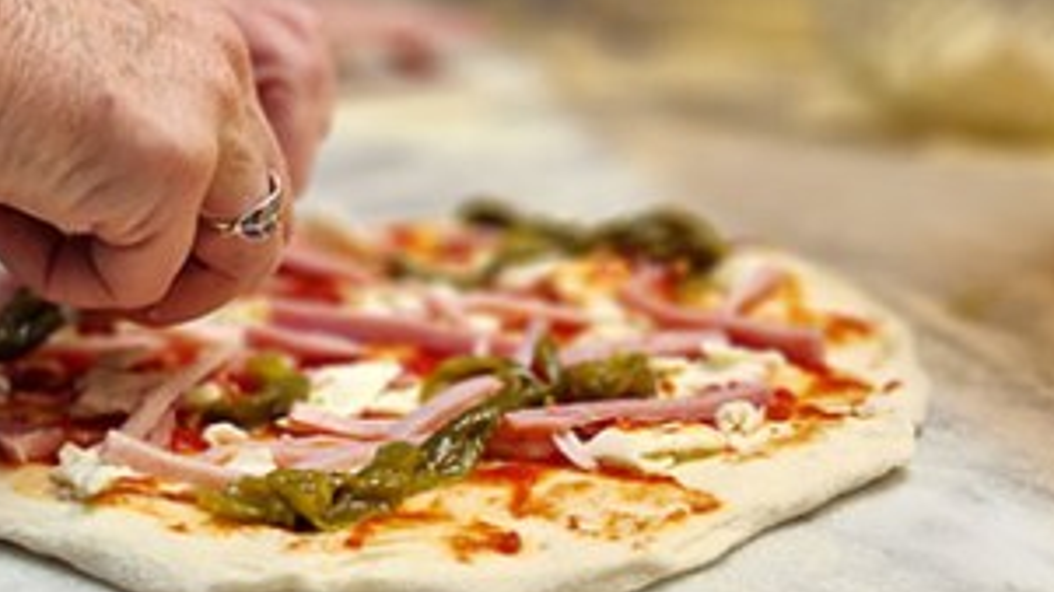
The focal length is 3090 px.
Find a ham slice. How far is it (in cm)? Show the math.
Location: (632, 411)
Opposite edges: (502, 425), (772, 394)
Span in the image = sqrt((772 - 502)^2 + (425 - 394)^2) = 272 px
Physical span: about 7.0 cm
Distance from the camera = focal length * physical span / span in the image = 3090 * 7.0 / 272 = 79.5 cm
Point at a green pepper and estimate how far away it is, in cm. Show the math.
Location: (358, 485)
Opposite edges: (211, 513), (491, 436)
Span in the image = sqrt((491 - 211)^2 + (513 - 436)^2) = 290 px
Physical span: about 7.0 cm
Distance from the camera = focal length * physical span / span in the image = 3090 * 7.0 / 290 = 74.6 cm
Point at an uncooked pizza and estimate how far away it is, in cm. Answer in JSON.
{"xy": [383, 415], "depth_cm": 80.6}
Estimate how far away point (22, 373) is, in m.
0.850
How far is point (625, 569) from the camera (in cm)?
71.4
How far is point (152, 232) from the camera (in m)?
0.752
